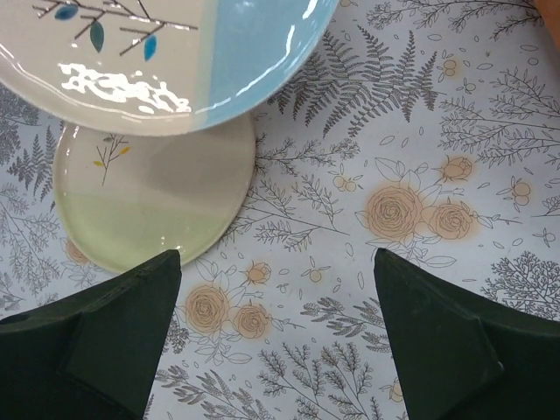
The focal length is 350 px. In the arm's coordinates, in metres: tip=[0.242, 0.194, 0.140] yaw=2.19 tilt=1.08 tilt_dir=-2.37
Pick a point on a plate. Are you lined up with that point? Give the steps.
Plate: pixel (136, 197)
Going straight down, the gripper lands at: (323, 267)
Gap right in the picture: about -0.171 m
Gap up in the picture: about 0.065 m
Picture right, in the arm's axes = (cos(yaw), sin(yaw)) = (cos(2.19), sin(2.19)) = (-0.580, 0.814)
Picture up, in the arm's axes = (-sin(yaw), cos(yaw)) = (-0.814, -0.580)
Move = gap right * picture right + gap up * picture up = -0.171 * (-0.580, 0.814) + 0.065 * (-0.814, -0.580) = (0.046, -0.177) m
Goal = tip + move = (0.242, 0.194) + (0.046, -0.177) = (0.288, 0.017) m
Distance to move = sqrt(0.046^2 + (-0.177)^2) = 0.183 m
Lined up (within 0.02 m)? 0.183 >= 0.02, so no
